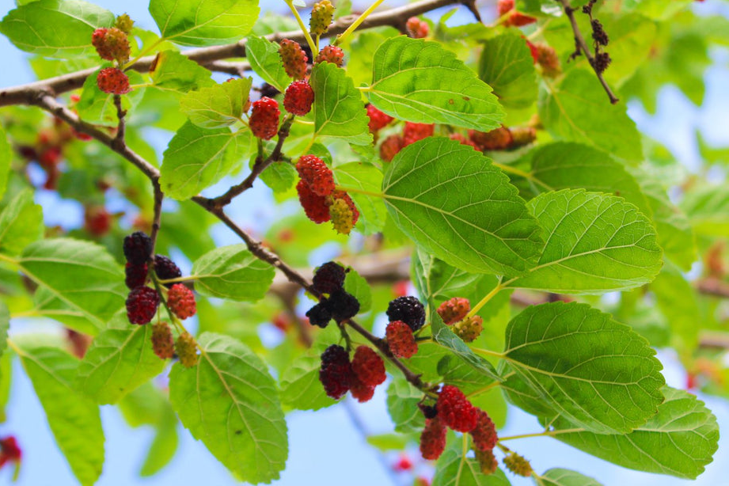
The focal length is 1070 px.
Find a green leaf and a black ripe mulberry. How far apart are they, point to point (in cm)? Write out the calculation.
Green leaf: pixel (658, 440), depth ≈ 37.9 cm
Black ripe mulberry: pixel (336, 371), depth ≈ 38.7 cm
Offset in the image plane ≈ 11.7 cm
Depth offset = 38.7 - 37.9 = 0.8 cm
Straight-line distance = √(offset in the image plane² + depth offset²) = √(11.7² + 0.8²) = 11.7 cm
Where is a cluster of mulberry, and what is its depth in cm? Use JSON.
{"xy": [459, 422], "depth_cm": 37.5}
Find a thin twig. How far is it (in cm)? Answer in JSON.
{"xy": [576, 32], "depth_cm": 43.8}
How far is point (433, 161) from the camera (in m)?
0.362
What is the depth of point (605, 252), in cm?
36.2
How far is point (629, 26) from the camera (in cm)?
49.2
